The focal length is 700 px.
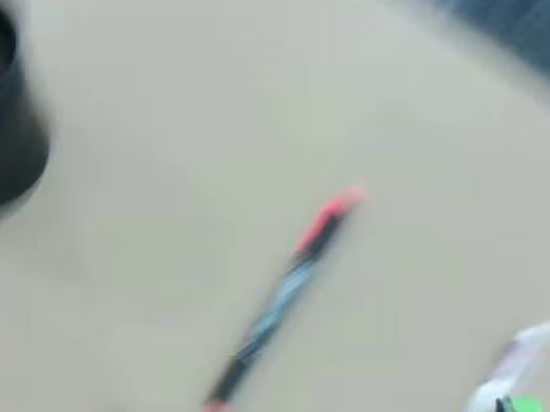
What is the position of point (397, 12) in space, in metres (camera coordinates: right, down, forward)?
(0.077, -0.123, 0.431)

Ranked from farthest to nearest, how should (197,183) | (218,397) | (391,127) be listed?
(391,127)
(197,183)
(218,397)

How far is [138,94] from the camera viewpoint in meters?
0.385

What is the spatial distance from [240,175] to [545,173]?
0.612 feet

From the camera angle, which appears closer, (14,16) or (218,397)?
(14,16)

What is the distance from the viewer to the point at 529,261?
1.281ft

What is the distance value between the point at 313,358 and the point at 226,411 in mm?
52

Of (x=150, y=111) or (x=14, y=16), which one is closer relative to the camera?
(x=14, y=16)

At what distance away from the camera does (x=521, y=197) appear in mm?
403

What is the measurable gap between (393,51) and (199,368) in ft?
0.724

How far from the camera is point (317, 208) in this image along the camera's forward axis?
1.247 ft

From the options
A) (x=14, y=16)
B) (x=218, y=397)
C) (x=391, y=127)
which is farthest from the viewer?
(x=391, y=127)

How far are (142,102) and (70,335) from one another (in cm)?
13.3

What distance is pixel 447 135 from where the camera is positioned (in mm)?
408

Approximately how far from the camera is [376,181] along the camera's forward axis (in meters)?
0.390

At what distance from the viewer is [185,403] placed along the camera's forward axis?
33.6 centimetres

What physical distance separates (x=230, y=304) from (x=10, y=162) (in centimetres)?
13.0

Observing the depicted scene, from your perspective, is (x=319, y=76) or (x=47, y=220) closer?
(x=47, y=220)

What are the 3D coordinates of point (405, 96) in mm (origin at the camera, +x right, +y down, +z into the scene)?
(77, -66, 411)

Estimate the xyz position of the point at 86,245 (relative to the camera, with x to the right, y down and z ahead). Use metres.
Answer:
(-0.097, 0.020, 0.354)

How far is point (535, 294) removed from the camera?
0.384 meters

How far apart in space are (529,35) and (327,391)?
981 mm

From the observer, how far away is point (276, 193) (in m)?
0.379
